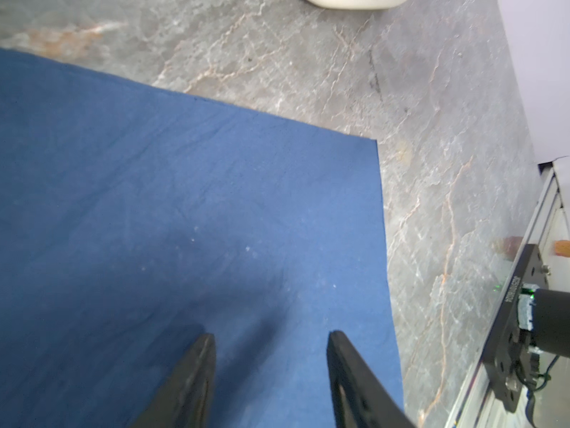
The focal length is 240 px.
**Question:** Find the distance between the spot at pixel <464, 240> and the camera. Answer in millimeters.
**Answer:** approximately 241 millimeters

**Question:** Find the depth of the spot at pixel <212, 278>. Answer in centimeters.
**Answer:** approximately 9.9 centimeters

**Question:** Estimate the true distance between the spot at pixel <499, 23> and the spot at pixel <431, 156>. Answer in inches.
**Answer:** approximately 12.0 inches

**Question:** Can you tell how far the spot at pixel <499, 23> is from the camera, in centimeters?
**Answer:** approximately 35.9 centimeters

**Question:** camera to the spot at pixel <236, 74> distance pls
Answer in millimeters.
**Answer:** approximately 114 millimeters

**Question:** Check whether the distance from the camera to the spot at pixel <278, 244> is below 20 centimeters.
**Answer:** yes

